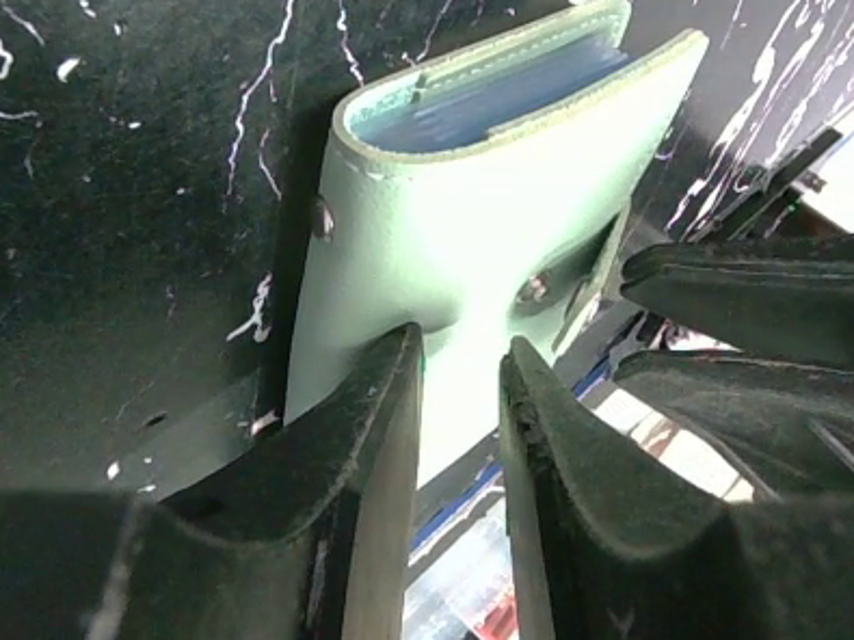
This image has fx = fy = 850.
How distant is the card holder at pixel (x=481, y=197) from the gripper fingertips? Report lengths in cm. Roughly is fine.
4 cm
